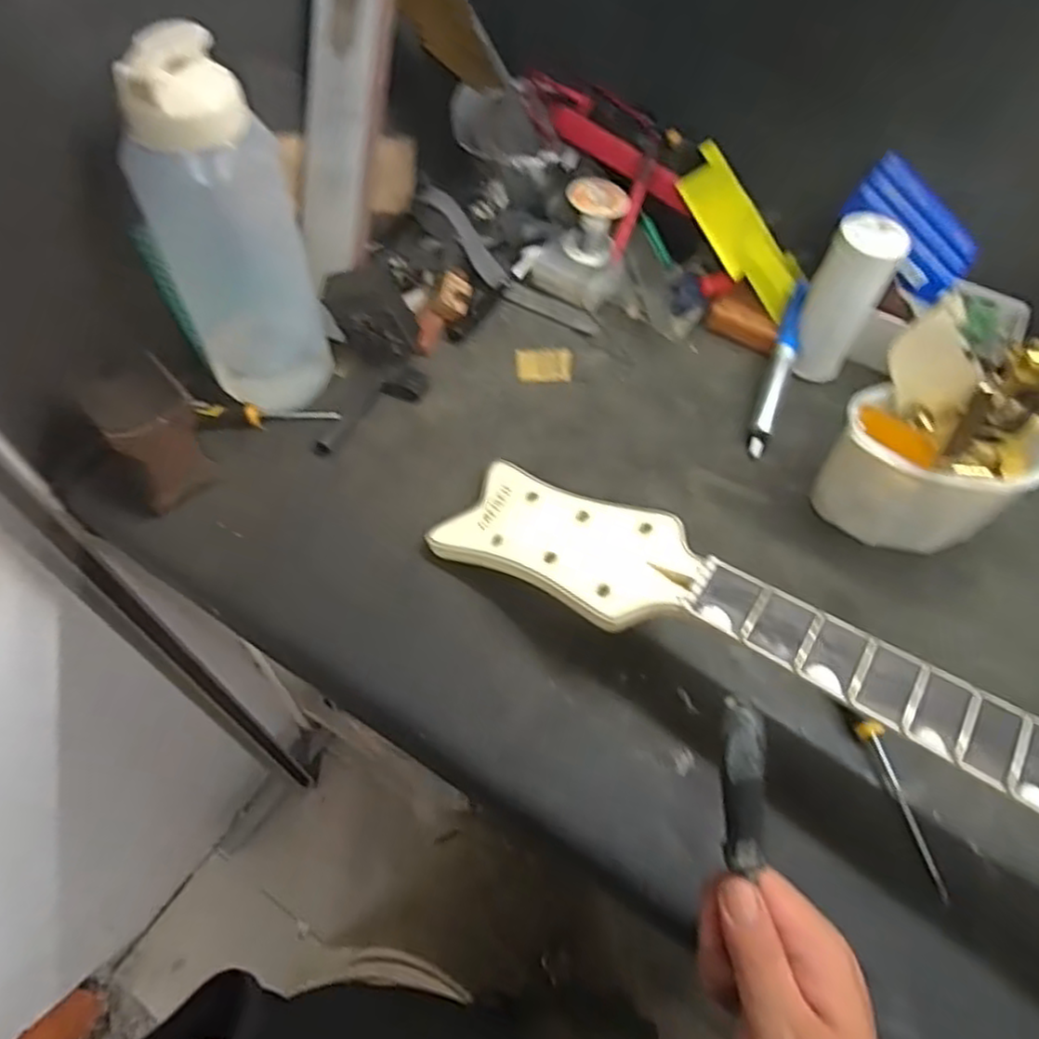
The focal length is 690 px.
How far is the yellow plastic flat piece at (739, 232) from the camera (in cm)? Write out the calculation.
Endpoints: (694, 168), (787, 306)
Physical span: about 15.3 cm
Span in pixels = sqrt((787 - 694)^2 + (306 - 168)^2) = 166 px
Distance from the camera = focal length * physical span / span in pixels = 690 * 15.3 / 166 = 63.6 cm
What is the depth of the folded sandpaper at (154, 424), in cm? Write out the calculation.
Endpoints: (113, 366), (199, 492)
Physical span: about 11.2 cm
Span in pixels = sqrt((199 - 113)^2 + (492 - 366)^2) = 153 px
Distance from the camera = focal length * physical span / span in pixels = 690 * 11.2 / 153 = 50.5 cm
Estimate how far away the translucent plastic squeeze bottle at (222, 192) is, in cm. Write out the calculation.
Endpoints: (157, 21), (283, 415)
Physical span: about 30.1 cm
Span in pixels = sqrt((283 - 157)^2 + (415 - 21)^2) = 414 px
Distance from the camera = focal length * physical span / span in pixels = 690 * 30.1 / 414 = 50.2 cm
